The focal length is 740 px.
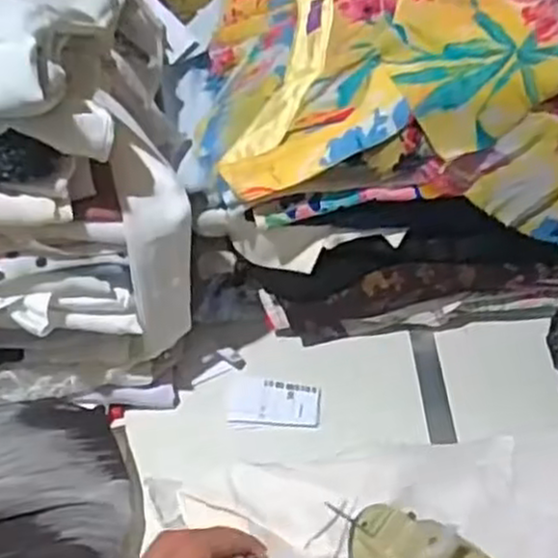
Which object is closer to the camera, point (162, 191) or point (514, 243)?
point (162, 191)

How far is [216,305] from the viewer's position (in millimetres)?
634

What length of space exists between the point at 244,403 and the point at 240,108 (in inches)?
8.84

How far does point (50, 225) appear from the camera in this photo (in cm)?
45.5

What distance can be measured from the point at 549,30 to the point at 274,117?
0.200 m

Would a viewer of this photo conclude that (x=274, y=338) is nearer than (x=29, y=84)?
No

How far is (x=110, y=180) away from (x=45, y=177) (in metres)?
0.051

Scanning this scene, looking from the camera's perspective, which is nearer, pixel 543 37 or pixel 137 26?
pixel 543 37

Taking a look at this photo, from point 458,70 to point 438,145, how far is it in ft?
0.166

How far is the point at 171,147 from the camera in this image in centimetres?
63.7

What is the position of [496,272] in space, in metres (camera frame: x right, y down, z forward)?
(0.184, -0.005, 0.616)

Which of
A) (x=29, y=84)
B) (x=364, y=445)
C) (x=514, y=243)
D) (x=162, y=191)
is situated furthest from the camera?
(x=514, y=243)

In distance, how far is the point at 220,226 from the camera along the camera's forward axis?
605mm

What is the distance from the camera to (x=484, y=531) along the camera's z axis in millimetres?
487

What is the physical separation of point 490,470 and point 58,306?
323mm

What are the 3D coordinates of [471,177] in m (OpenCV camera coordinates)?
(0.142, -0.074, 0.546)

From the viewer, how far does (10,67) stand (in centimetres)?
40.0

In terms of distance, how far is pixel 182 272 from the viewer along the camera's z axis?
529mm

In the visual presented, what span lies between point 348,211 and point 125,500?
267mm

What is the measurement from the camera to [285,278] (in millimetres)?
600

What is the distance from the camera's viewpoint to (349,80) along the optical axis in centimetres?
53.7

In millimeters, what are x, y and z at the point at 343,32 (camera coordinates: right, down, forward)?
(49, -182, 565)

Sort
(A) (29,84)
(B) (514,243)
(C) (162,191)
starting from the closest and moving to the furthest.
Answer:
(A) (29,84)
(C) (162,191)
(B) (514,243)
